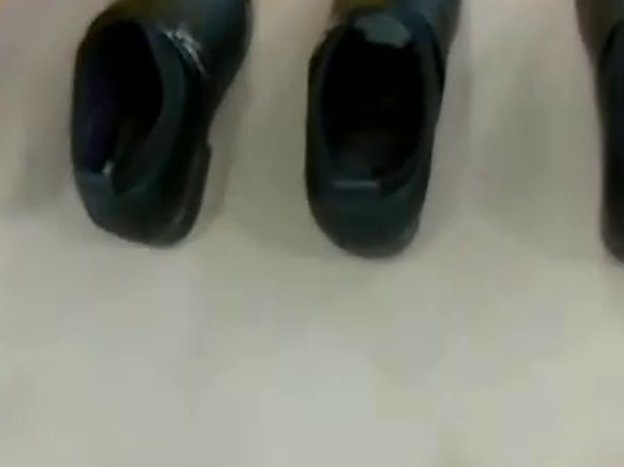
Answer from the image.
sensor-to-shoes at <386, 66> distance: 0.422 m
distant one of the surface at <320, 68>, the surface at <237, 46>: the surface at <237, 46>
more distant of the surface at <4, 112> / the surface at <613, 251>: the surface at <4, 112>
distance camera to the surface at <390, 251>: 0.437 m
